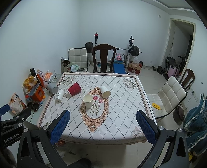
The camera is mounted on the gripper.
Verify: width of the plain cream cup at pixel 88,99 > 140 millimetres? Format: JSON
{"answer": false}
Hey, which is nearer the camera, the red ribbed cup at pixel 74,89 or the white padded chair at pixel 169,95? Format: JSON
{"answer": "red ribbed cup"}
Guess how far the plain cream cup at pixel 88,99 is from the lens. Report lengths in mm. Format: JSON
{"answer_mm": 563}
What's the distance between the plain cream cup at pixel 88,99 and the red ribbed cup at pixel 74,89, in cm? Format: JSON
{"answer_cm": 18.5}
